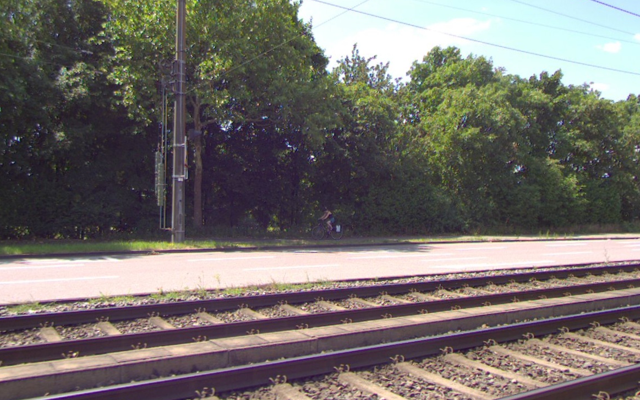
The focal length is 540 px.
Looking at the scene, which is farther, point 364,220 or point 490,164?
point 490,164

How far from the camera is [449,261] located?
47.3ft

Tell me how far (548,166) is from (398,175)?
38.5 feet

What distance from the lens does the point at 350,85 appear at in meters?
31.8

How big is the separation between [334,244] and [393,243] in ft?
7.74

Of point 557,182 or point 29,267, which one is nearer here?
point 29,267

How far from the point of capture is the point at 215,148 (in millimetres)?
31971

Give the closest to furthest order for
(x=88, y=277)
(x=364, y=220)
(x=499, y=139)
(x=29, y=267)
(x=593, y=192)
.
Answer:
(x=88, y=277)
(x=29, y=267)
(x=364, y=220)
(x=499, y=139)
(x=593, y=192)

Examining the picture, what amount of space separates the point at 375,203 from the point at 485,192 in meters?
8.42

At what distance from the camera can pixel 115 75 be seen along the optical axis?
22678mm

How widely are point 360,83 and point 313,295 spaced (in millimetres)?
24262

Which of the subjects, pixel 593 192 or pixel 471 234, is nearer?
pixel 471 234

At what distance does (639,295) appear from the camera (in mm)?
9291

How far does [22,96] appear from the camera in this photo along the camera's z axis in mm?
20793

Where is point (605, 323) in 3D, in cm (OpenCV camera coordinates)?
(349, 146, 715)

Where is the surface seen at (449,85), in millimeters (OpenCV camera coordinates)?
(8522, -7369, 37337)

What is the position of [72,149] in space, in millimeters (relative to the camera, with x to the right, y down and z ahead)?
(-11272, -2233, 23614)

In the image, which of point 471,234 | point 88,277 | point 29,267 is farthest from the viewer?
point 471,234

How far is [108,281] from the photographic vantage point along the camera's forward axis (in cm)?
947

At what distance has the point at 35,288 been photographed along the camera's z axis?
8.47 m

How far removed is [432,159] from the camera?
3481 cm

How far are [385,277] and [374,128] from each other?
81.6 ft

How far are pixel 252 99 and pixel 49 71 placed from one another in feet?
31.7
